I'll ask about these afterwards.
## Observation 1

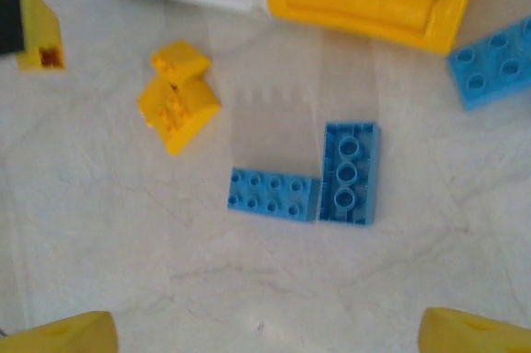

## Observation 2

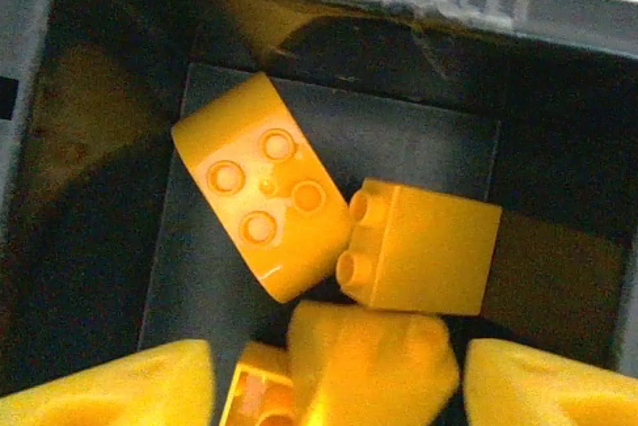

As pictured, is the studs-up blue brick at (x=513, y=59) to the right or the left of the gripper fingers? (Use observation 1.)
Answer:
right
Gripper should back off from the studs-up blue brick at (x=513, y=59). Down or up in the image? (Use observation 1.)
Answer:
down
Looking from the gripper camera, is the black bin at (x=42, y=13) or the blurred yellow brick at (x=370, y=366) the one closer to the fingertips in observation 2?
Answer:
blurred yellow brick
